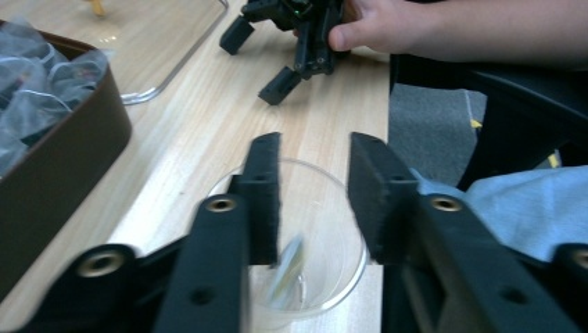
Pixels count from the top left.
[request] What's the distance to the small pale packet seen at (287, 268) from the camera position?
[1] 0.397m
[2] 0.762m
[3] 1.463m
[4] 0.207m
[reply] 4
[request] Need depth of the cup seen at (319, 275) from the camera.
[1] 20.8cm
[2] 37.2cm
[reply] 1
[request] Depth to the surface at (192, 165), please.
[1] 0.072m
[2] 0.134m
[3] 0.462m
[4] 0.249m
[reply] 4
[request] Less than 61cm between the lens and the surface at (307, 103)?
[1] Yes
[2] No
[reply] 1
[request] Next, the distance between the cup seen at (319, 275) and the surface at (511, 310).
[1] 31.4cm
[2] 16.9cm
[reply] 2
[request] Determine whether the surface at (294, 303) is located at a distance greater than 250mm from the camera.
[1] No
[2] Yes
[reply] 1
